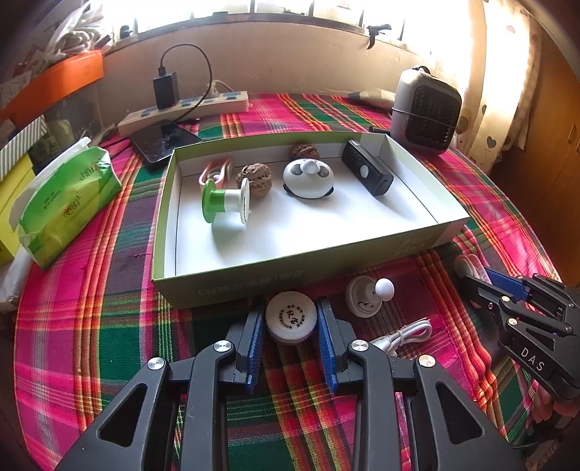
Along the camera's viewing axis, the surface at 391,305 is 13.6 cm out.
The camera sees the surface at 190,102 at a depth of 31.6 cm.
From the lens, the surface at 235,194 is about 14.9 cm away.
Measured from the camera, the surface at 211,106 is 31.2 cm away.
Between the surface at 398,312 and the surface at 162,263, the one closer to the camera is the surface at 162,263.
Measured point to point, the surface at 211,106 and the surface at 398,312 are 39.6 cm apart.
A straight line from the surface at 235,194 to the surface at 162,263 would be 6.8 cm long.
